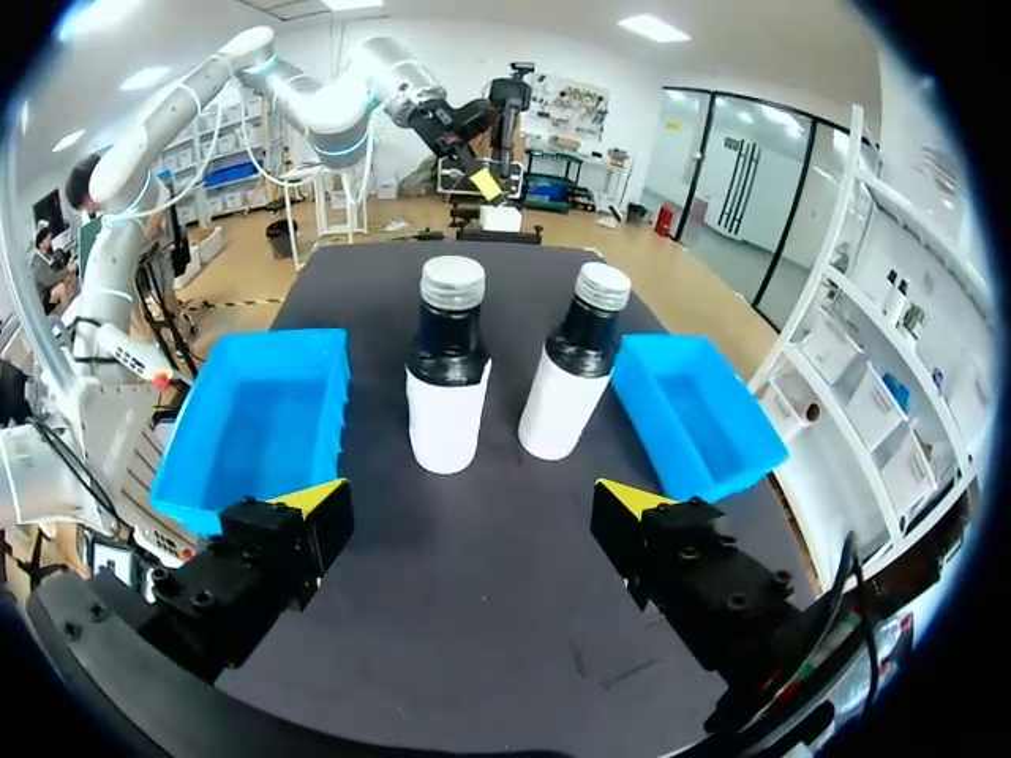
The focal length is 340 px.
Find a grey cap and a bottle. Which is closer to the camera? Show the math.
Grey cap: pixel (451, 277), depth ≈ 19.2 cm
Bottle: pixel (580, 348), depth ≈ 25.1 cm
Comparison: 19.2 < 25.1
Answer: grey cap
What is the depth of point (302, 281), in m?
0.537
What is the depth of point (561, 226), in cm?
327.0
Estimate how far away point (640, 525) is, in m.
0.074
